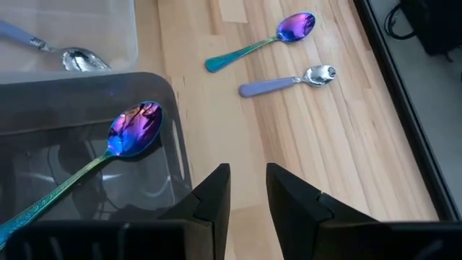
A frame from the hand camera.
In the wrist view, how should the gripper be shifted to sit in line with the lavender-handled silver spoon at (x=307, y=78)? 110 mm to the right and 5 mm up
Are my fingertips within 250 mm of the iridescent spoon at (x=289, y=30)? no
Report the distance the lavender-handled silver spoon at (x=307, y=78) lies ahead of the fingertips along the gripper's heading. 274 mm
